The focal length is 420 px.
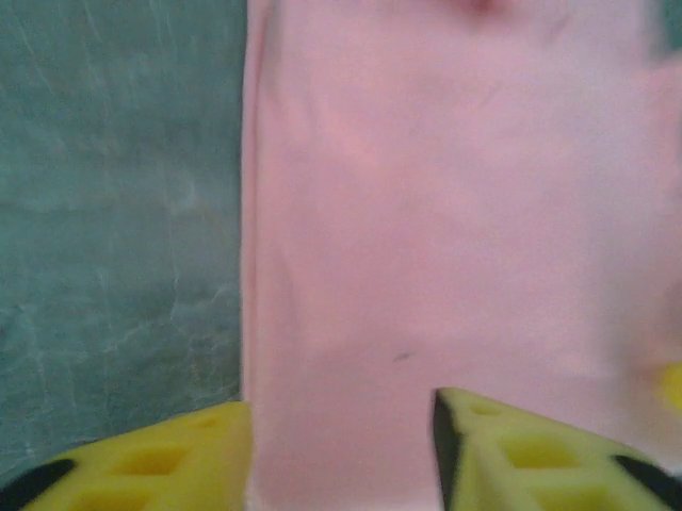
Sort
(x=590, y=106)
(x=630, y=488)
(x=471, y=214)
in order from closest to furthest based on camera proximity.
1. (x=630, y=488)
2. (x=471, y=214)
3. (x=590, y=106)

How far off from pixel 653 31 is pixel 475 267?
20.2 cm

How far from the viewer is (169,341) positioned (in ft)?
0.472

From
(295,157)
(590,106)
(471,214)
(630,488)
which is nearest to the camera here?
(630,488)

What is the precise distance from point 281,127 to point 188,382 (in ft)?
0.334

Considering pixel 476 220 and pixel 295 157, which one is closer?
pixel 295 157

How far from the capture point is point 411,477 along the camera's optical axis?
16.4 cm

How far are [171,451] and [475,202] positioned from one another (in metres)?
0.163

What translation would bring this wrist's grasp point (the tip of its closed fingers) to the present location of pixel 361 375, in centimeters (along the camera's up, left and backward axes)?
(-1.2, -0.9, -7.0)

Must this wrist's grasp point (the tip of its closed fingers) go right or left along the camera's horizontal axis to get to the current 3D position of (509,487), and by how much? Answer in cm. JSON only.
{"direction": "right", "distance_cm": 2.3}

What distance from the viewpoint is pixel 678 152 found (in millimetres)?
246

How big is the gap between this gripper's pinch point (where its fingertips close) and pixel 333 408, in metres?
0.068

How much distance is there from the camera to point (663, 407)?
0.692ft

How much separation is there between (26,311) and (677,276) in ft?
0.993

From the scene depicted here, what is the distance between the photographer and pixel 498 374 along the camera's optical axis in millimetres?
186

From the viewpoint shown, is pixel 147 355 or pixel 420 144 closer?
pixel 147 355

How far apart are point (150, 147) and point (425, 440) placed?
15.5cm

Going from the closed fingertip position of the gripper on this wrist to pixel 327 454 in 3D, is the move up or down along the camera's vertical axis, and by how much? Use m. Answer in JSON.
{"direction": "down", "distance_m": 0.038}

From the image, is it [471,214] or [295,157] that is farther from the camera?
[471,214]

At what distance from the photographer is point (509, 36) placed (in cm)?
21.2

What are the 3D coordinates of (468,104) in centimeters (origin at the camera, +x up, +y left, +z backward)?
(7.2, -6.3, -19.8)

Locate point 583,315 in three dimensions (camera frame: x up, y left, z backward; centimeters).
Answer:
(-2.9, -12.2, -20.5)

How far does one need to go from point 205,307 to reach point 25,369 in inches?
2.23

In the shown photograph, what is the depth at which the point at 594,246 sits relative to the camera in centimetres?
21.3

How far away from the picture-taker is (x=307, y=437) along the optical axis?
5.97 inches

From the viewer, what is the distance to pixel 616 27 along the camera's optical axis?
0.791 feet

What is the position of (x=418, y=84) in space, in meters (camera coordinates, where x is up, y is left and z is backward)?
(0.078, -0.037, -0.190)
